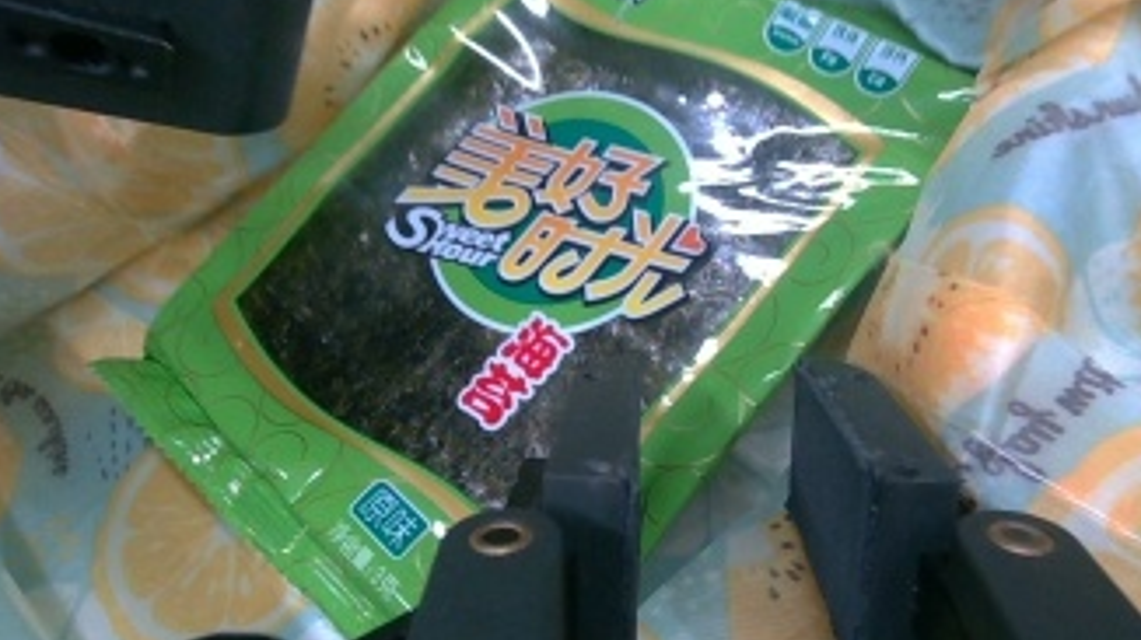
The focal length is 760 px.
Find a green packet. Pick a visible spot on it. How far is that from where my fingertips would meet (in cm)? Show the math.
Where the fingertips would meet: pixel (713, 414), depth ≈ 11.2 cm
Green packet: pixel (610, 180), depth ≈ 13.8 cm
Ahead = object depth − fingertip depth = 13.8 − 11.2 = 2.6 cm
Right of the fingertips ≈ -1.7 cm
Down from the fingertips ≈ -4.1 cm
Distance = √(ahead² + right² + down²) = √(2.6² + (-1.7)² + (-4.1)²) = 5.1 cm
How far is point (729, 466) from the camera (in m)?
0.115
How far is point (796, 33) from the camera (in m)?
0.139
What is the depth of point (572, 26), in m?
0.151
